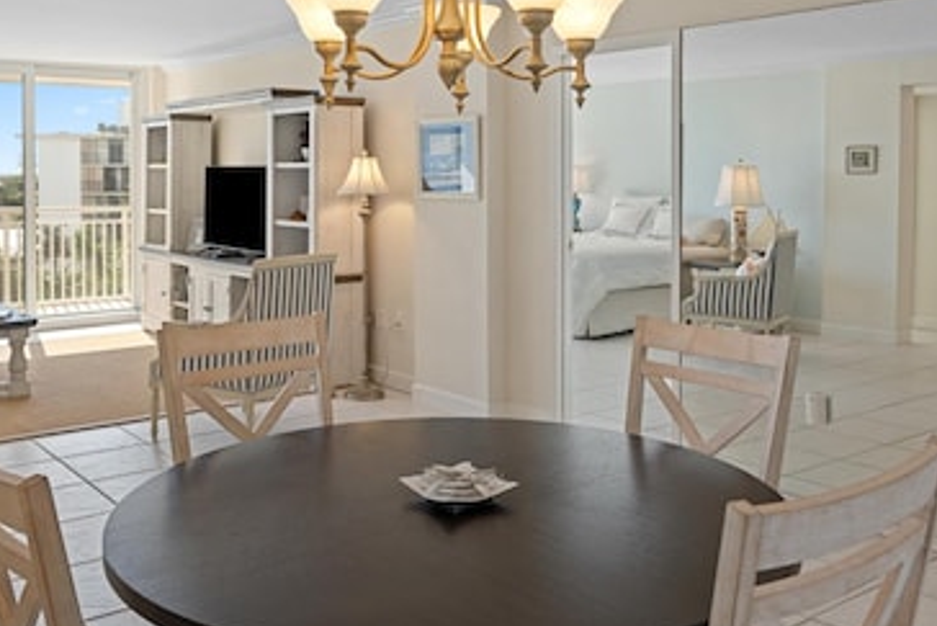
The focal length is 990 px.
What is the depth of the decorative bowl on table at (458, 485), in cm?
188.6
